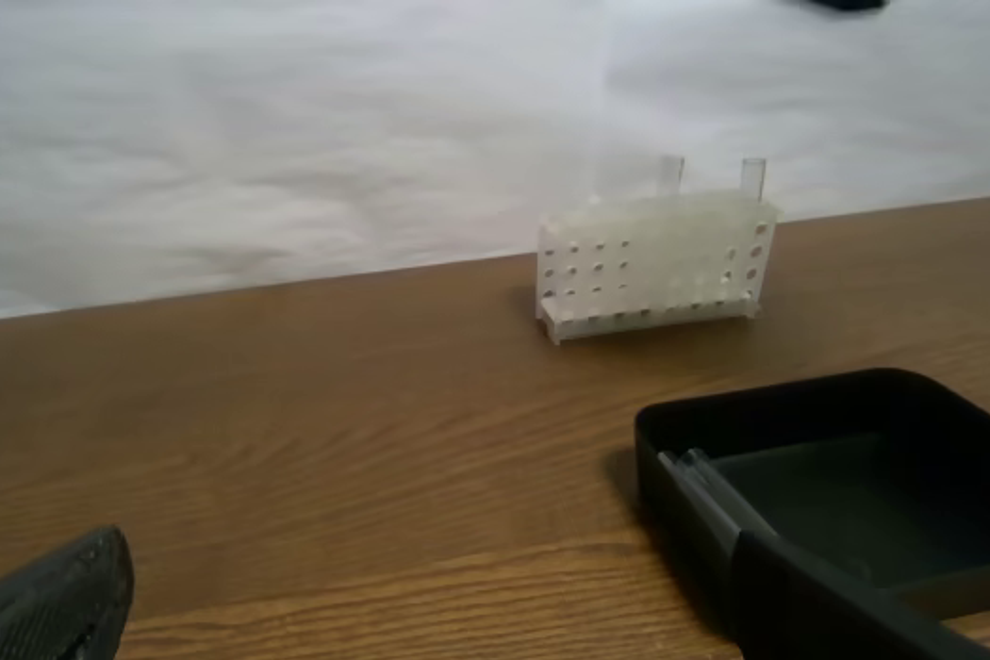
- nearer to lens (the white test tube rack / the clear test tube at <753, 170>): The white test tube rack.
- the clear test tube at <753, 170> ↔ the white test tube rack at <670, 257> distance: 26.9 cm.
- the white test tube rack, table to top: 9.4 cm.
